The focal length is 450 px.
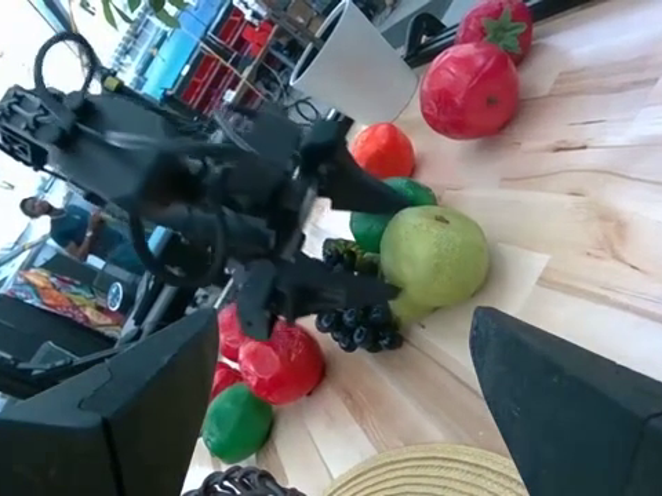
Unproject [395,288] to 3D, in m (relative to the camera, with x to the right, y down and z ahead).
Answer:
(0.042, 0.028, 0.305)

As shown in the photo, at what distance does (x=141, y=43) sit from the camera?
4.773 meters

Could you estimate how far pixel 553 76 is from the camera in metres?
0.381

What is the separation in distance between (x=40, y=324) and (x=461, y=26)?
393.6 centimetres

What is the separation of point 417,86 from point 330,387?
1.394 feet

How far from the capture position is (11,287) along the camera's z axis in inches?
162.49

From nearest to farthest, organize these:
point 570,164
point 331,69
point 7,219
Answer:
1. point 570,164
2. point 331,69
3. point 7,219

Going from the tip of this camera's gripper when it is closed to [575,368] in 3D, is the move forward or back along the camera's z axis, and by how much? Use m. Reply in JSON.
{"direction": "back", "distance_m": 0.034}

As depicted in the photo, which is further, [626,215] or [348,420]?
[348,420]

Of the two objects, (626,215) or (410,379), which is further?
(410,379)

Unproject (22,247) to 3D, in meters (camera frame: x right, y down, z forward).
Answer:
(-2.976, -0.006, 4.121)

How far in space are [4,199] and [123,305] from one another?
123.00 inches

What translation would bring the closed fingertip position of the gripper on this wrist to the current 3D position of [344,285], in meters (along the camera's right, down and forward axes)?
(0.004, 0.006, 0.188)

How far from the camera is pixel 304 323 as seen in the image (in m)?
0.529

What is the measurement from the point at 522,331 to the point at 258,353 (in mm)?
353

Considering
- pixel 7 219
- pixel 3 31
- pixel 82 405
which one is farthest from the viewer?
pixel 7 219

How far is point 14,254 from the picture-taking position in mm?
4040

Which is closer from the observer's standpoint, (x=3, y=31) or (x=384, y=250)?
(x=384, y=250)

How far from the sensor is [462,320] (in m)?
0.323

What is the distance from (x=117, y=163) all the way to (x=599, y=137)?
1.013 ft

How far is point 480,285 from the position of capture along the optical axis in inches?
12.80

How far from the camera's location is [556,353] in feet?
0.268

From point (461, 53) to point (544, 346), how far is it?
1.144ft

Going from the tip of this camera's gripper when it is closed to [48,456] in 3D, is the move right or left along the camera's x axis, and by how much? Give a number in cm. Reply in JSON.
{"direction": "left", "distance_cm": 3.5}

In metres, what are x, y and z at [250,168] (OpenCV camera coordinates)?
(-0.054, -0.052, 0.296)

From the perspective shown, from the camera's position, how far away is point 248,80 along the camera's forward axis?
5926 mm

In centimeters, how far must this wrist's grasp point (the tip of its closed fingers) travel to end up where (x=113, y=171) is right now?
20.5
